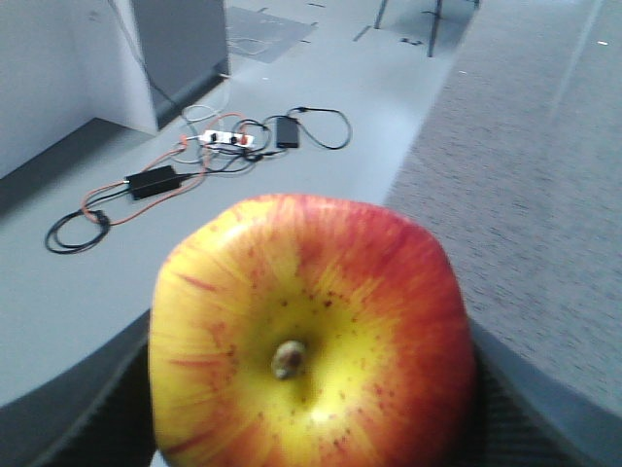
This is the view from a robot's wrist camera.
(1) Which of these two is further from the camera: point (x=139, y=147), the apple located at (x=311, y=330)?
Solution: The more distant is point (x=139, y=147).
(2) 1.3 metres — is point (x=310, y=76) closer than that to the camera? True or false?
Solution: False.
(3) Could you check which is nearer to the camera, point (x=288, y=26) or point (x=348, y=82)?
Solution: I'd say point (x=348, y=82).
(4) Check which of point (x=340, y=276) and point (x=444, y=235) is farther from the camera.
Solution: The farther one is point (x=444, y=235).
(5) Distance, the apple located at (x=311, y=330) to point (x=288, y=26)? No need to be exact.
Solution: Best guess: 3.1 metres.
